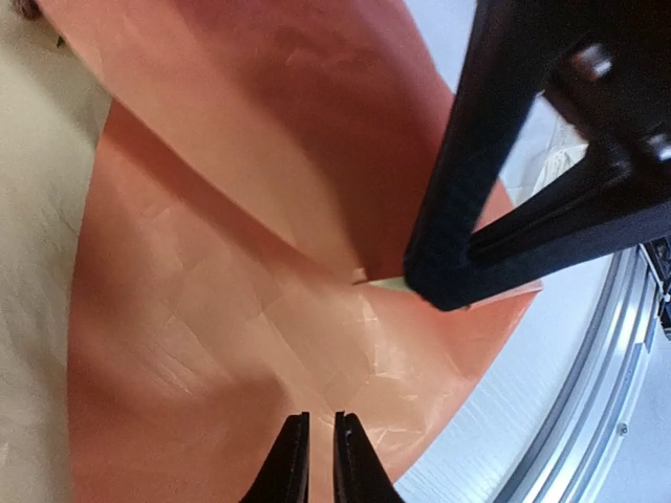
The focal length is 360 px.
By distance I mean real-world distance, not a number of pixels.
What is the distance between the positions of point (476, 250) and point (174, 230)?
114 millimetres

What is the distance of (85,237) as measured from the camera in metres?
0.12

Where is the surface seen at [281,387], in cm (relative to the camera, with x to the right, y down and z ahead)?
(-1.8, 5.6, 13.4)

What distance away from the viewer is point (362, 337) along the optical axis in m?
0.15

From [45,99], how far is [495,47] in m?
0.19

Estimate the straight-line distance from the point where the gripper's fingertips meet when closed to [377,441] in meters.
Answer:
0.07

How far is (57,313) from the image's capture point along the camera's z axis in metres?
0.12

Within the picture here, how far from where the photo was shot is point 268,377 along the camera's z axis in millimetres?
133

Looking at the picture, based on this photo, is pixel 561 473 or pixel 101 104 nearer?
pixel 101 104

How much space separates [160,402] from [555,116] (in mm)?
361

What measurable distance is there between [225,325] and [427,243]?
3.60 inches

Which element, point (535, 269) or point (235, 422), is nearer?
point (535, 269)

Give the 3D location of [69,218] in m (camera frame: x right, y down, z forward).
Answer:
(-0.110, -0.011, 0.125)

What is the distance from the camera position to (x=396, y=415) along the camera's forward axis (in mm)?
148

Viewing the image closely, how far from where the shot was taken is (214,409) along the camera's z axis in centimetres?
12.3

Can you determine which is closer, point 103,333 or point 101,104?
point 103,333

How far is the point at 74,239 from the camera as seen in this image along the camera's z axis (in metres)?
0.12

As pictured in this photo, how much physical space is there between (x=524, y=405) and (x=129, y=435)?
21.1cm

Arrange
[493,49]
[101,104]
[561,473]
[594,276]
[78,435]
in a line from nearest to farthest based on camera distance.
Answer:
[493,49] < [78,435] < [101,104] < [561,473] < [594,276]

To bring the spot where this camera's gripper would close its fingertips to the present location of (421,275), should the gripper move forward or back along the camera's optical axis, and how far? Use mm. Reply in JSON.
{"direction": "back", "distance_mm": 18}

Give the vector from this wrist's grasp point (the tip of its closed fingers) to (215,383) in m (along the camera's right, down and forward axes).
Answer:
(-0.043, 0.001, 0.032)

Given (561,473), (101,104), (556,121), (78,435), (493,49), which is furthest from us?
(556,121)

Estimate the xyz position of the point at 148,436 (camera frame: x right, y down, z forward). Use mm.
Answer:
(-68, 73, 111)

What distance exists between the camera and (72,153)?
0.13 metres

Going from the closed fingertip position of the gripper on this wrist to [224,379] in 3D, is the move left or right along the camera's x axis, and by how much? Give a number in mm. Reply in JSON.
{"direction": "left", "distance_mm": 39}

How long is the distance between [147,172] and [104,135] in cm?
3.0

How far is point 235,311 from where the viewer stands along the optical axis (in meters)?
0.14
